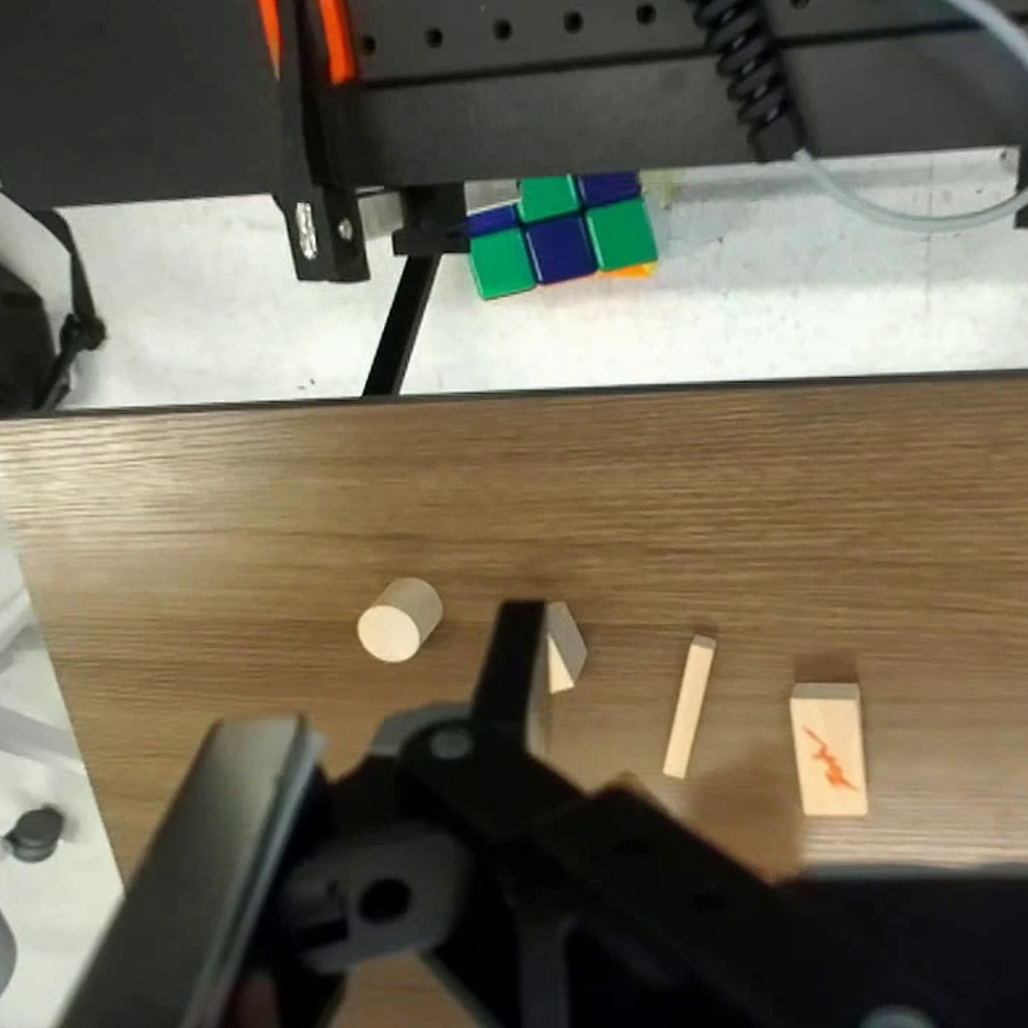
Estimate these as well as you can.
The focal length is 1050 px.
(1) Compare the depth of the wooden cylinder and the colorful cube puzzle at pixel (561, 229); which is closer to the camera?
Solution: Going with the wooden cylinder.
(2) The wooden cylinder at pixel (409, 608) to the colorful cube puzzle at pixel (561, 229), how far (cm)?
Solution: Close to 57.2 centimetres.
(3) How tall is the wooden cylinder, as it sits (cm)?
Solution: I'd say 3.2 centimetres.
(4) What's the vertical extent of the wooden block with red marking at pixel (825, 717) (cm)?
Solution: It stands 2.3 centimetres high.
